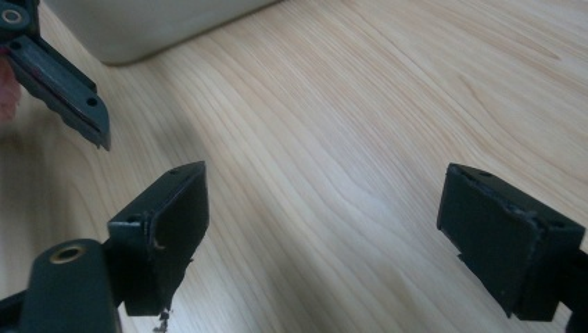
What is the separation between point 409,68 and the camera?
190 millimetres

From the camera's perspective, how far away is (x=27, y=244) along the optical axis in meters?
0.147

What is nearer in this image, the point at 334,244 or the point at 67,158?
the point at 334,244

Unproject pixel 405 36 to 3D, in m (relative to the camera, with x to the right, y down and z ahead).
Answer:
(0.077, -0.089, 0.207)

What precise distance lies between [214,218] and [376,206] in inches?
3.08

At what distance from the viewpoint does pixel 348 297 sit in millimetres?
123

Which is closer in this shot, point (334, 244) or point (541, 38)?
point (334, 244)

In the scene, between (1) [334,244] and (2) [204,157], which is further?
(2) [204,157]

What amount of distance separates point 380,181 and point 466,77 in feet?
0.307

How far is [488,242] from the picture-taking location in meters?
0.075

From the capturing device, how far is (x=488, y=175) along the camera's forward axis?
3.31 inches

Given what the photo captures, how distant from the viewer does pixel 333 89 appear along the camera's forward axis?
185 millimetres

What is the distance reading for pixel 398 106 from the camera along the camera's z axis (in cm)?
17.4

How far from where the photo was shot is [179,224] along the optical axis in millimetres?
76

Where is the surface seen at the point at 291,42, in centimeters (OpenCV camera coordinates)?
(-0.1, -8.8, 21.3)

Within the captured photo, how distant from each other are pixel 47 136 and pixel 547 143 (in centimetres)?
28.3

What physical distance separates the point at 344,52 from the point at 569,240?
0.171 m

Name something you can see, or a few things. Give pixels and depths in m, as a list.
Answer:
- table (361, 139): 0.164 m
- grey tray (146, 24): 0.196 m
